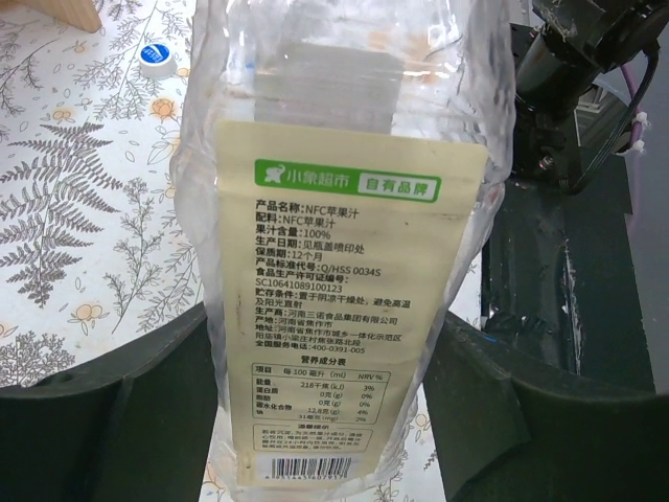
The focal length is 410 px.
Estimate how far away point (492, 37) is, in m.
0.075
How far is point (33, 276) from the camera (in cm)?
27.7
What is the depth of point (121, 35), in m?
0.381
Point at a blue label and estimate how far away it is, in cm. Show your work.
Position in the image: (154, 52)
Edge pixels: (141, 53), (168, 53)
Apparent size = 168 - 141 = 27 px
Physical size ≈ 2.3 cm
Distance from the camera = focal length × physical size / apparent size = 410 × 2.3 / 27 = 34.9 cm
